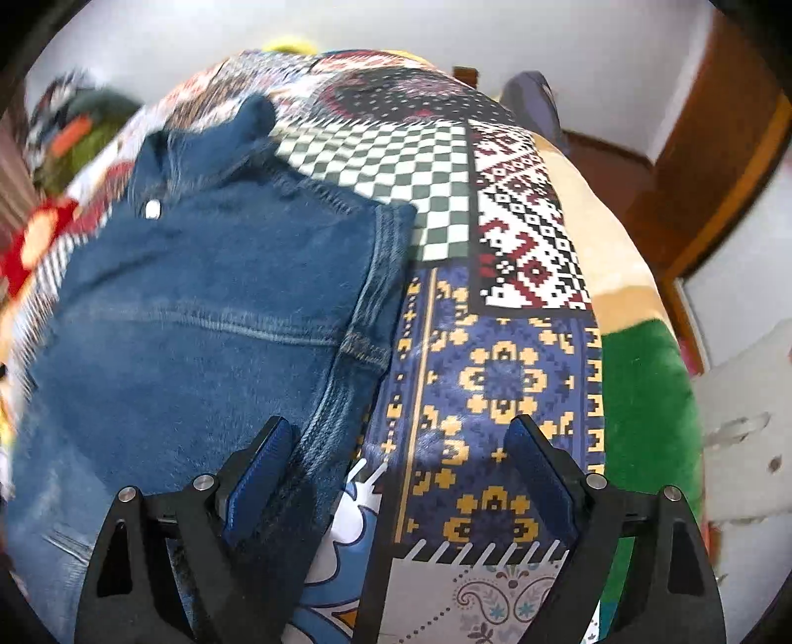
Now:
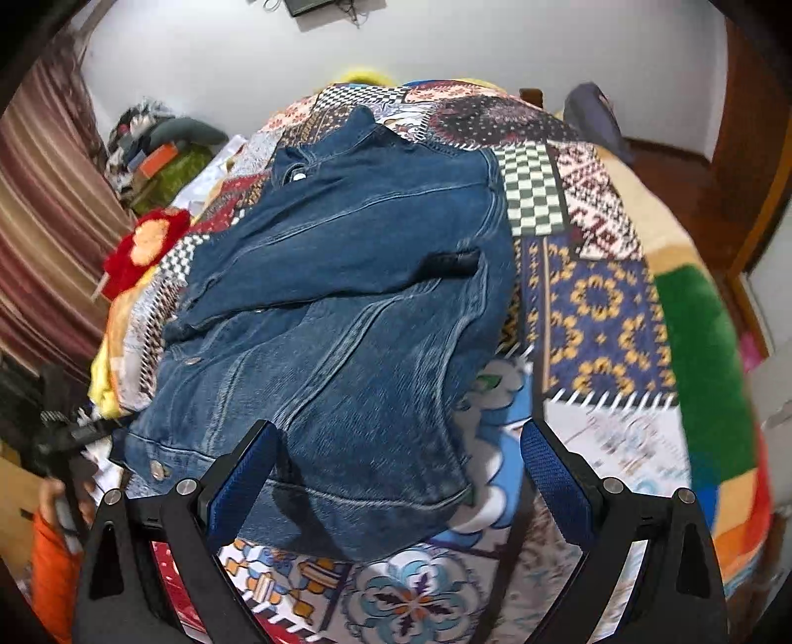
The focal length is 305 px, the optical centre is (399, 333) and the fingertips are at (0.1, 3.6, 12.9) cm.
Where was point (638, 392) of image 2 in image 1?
[543, 541]
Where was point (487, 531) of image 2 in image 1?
out of view
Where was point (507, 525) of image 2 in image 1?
out of view
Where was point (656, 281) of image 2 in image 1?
[603, 350]
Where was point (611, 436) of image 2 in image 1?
[487, 615]
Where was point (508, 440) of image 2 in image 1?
[326, 625]
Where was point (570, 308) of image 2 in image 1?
[456, 399]
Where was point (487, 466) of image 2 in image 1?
out of view
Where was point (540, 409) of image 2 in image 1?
[383, 574]
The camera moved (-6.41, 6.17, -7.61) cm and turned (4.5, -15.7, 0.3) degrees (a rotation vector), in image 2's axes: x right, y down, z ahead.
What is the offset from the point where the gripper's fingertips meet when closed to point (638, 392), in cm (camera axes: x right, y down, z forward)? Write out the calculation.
Match in image 1: (543, 541)
Lens distortion: too large to triangulate
Estimated depth ≈ 15.0 cm
Right of the camera ≈ 15.6 cm
Down from the camera ≈ 3.8 cm
Offset = (right, down, depth) − fingertips = (15.6, 3.8, 15.0) − (0.1, 3.6, 12.9) = (15.5, 0.2, 2.1) cm
Is that point where the fingertips would close? no
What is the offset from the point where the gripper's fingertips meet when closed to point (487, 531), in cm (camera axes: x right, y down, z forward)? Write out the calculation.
Match in image 1: out of view, so can't triangulate
Estimated depth ≈ 11.2 cm
Right of the camera ≈ 4.0 cm
Down from the camera ≈ 8.9 cm
Offset = (right, down, depth) − fingertips = (4.0, 8.9, 11.2) − (0.1, 3.6, 12.9) = (3.9, 5.3, -1.7) cm
Is that point where the fingertips would close? no
